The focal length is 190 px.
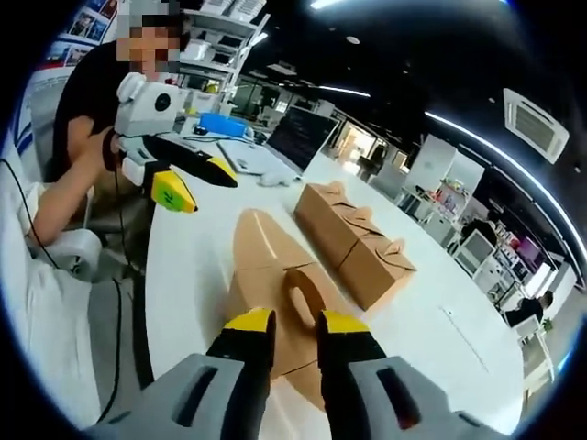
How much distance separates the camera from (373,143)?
4.785m

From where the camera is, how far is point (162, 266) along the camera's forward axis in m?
0.206

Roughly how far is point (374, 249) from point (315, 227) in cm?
14.4

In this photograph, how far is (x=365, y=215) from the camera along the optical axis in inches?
14.65

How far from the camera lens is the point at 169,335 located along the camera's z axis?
14.2 centimetres

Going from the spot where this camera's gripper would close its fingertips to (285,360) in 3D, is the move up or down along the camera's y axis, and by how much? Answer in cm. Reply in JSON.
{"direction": "down", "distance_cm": 4.1}

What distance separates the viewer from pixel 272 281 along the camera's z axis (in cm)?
15.6

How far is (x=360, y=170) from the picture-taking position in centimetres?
471.4

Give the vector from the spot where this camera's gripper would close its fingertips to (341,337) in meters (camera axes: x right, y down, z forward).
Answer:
(0.011, 0.002, -0.047)

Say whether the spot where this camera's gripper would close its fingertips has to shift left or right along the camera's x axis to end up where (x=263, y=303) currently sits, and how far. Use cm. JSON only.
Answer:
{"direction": "left", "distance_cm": 3.6}

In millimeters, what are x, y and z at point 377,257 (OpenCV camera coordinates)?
(126, 57, 279)

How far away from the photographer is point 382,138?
465.7cm

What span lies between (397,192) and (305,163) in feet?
9.060

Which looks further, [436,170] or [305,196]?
[436,170]

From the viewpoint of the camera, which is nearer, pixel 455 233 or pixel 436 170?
pixel 455 233

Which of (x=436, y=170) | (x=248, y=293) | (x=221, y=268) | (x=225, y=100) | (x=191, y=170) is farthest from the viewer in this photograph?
(x=436, y=170)

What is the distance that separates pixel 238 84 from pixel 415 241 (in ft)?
19.909

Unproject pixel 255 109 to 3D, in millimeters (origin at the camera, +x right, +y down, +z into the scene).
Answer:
(-1209, -3276, 4928)

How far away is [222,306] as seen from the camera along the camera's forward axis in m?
0.204

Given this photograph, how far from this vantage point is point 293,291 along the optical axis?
0.143 metres

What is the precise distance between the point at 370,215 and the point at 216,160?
303mm

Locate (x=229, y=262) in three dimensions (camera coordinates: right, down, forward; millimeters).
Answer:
(-97, 61, 266)

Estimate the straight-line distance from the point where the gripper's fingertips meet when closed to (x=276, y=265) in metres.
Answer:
0.059

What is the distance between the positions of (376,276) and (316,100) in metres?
5.785

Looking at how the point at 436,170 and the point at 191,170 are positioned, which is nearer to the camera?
the point at 191,170

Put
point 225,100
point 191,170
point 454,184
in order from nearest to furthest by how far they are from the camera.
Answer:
point 191,170
point 225,100
point 454,184

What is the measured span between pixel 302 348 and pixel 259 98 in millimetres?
6081
